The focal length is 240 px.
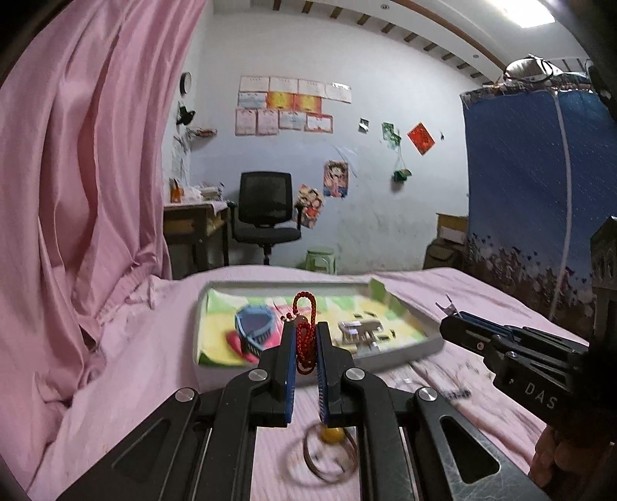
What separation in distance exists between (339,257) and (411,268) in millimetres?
955

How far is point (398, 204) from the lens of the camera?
2.380m

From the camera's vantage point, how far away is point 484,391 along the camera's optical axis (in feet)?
0.659

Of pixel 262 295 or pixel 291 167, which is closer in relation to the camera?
pixel 262 295

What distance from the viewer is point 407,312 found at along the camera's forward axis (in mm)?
397

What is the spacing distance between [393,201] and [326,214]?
783 mm

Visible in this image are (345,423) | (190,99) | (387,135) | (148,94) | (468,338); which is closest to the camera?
(345,423)

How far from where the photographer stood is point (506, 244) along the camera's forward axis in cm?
95.6

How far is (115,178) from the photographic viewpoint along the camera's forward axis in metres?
0.555

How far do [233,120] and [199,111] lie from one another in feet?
1.188

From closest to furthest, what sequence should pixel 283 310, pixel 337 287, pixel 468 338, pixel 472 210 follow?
pixel 468 338 < pixel 283 310 < pixel 337 287 < pixel 472 210

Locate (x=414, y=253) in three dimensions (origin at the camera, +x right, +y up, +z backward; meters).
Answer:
(1.297, 0.187, -2.583)

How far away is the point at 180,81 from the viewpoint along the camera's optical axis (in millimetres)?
1143

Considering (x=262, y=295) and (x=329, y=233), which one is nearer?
(x=262, y=295)

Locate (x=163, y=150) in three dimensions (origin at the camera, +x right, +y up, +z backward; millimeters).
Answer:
(-901, 760, -1184)

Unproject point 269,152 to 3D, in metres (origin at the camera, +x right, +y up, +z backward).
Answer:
(-0.315, 1.062, -1.969)

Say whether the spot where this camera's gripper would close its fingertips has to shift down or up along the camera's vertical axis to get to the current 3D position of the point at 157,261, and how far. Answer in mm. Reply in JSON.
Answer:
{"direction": "up", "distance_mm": 66}

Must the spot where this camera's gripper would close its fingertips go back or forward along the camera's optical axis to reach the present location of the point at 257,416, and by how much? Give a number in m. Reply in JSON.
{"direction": "back", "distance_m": 0.068}

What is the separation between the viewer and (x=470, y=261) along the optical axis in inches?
49.73

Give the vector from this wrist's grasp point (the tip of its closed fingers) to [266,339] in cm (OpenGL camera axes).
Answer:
(-4.6, -5.2, -15.0)

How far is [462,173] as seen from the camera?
8.087 feet

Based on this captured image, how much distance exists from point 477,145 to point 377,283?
1362 mm

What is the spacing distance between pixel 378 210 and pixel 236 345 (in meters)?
2.345

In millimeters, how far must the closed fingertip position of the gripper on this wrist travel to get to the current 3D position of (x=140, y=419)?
176

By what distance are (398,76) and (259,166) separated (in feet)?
6.705

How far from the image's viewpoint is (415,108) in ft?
6.926
